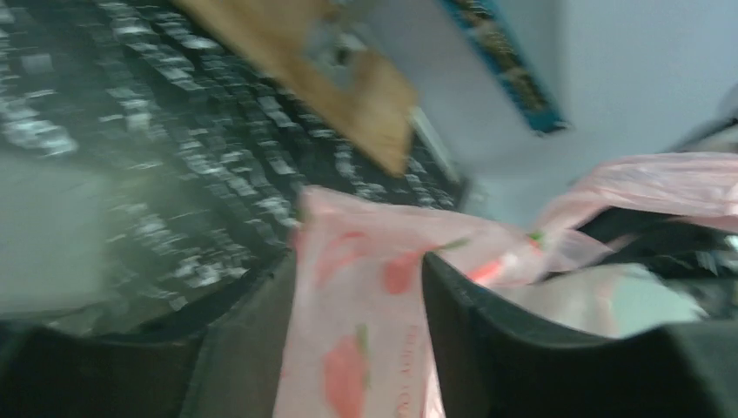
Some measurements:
What is the depth value of the spot at column 94, row 23? Tell me briefly. Answer: Somewhere near 0.396 m.
What is the depth value of the spot at column 464, row 155? Tell me briefly. Answer: Somewhere near 0.919 m.
What is the depth value of the spot at column 496, row 304? Tell me briefly. Answer: Somewhere near 0.091 m.
What is the depth value of the spot at column 501, row 126? Tell me briefly. Answer: Somewhere near 0.827 m.
What is the depth value of the spot at column 298, row 62? Tell me briefly. Answer: Somewhere near 0.578 m.
What is the depth value of the spot at column 477, row 183? Tell me briefly. Answer: Somewhere near 0.935 m.
Distance from the spot at column 496, row 304 to the spot at column 501, row 126? Tell me briefly. Answer: Close to 0.813 m.
Q: distance between the spot at column 298, row 62 and the spot at column 94, row 23? Tell me briefly. Answer: Approximately 0.264 m.
